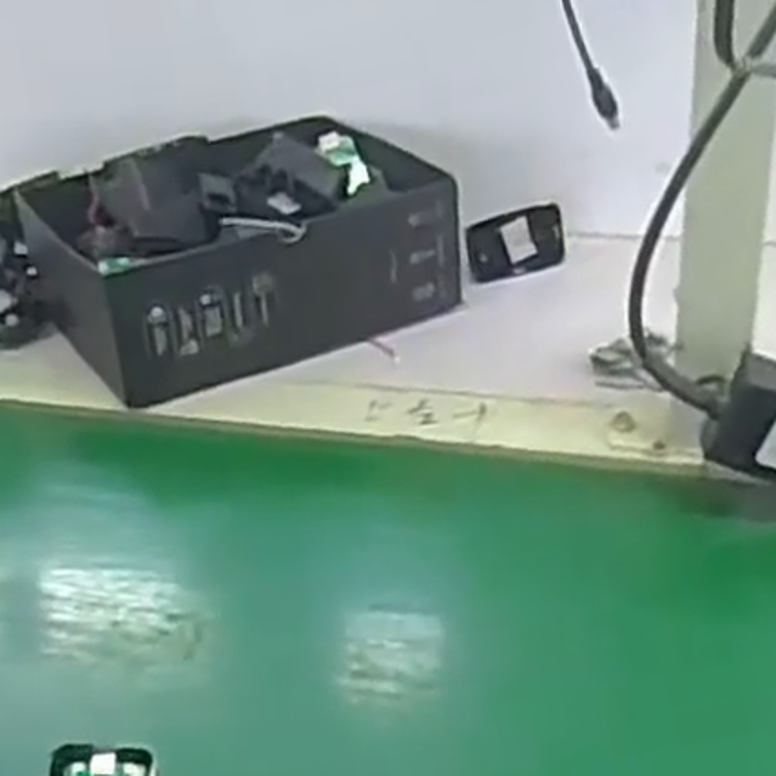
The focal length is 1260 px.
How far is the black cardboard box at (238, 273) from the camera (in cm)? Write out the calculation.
Edge pixels: (44, 308), (457, 204)
Actual span ~ 28.3 cm
Apparent span = sqrt((457 - 44)**2 + (308 - 204)**2) = 426 px
Distance = focal length * actual span / apparent span = 1260 * 28.3 / 426 = 83.7 cm
